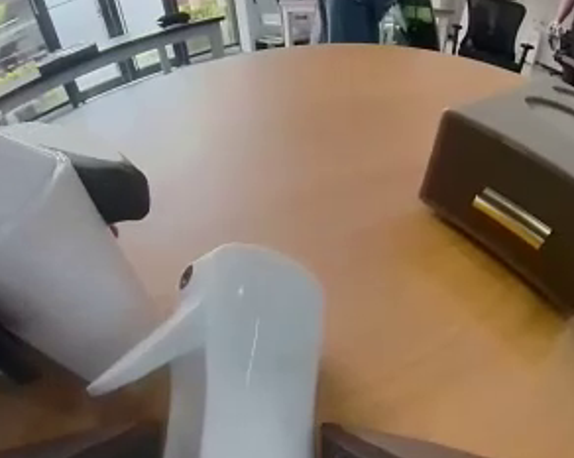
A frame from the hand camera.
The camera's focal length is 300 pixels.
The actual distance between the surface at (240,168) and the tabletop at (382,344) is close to eight inches.
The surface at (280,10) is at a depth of one hundred seventy-five inches.
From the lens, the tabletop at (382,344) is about six inches away.
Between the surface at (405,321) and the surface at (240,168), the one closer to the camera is the surface at (405,321).
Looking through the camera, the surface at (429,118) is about fourteen inches away.
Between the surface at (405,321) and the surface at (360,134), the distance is nine inches.
